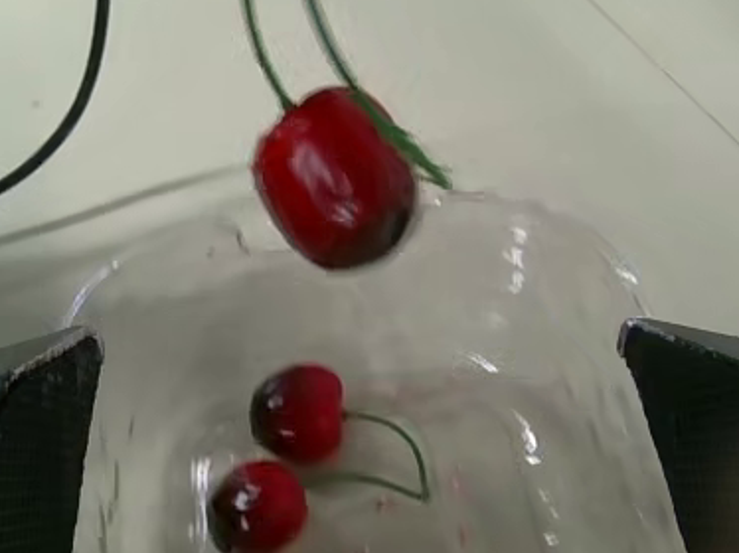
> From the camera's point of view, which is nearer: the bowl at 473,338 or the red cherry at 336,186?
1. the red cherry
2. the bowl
1
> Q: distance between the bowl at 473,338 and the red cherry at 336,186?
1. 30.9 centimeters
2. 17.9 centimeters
2
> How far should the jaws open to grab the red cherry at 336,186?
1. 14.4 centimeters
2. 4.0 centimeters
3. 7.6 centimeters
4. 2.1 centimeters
4
